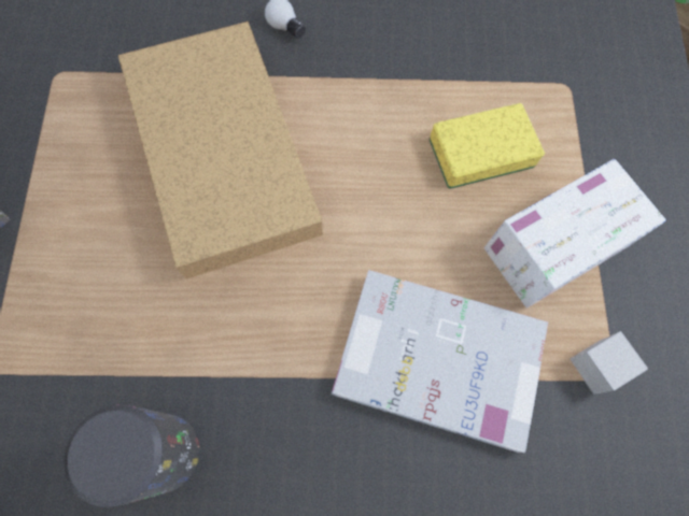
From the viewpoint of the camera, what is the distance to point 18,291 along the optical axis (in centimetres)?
52.9

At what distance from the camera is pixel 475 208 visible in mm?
572

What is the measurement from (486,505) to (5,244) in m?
0.523

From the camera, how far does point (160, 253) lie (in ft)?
1.790

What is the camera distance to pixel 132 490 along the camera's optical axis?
362 mm

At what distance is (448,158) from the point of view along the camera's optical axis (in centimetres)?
55.6

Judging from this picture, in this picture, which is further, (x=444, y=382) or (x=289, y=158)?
(x=289, y=158)

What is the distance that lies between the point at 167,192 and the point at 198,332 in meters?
0.138

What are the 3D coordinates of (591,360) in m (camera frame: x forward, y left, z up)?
(0.486, -0.221, -0.092)

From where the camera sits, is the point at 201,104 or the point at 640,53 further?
the point at 640,53

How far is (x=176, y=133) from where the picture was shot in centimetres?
54.8

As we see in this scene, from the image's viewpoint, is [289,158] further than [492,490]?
Yes

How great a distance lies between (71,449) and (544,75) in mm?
600

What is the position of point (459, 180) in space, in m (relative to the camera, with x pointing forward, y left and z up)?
(0.560, -0.118, 0.081)

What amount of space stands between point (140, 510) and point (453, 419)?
0.283m

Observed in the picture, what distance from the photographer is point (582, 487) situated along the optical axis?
48.4 centimetres

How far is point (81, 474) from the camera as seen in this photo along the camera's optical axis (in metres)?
0.364
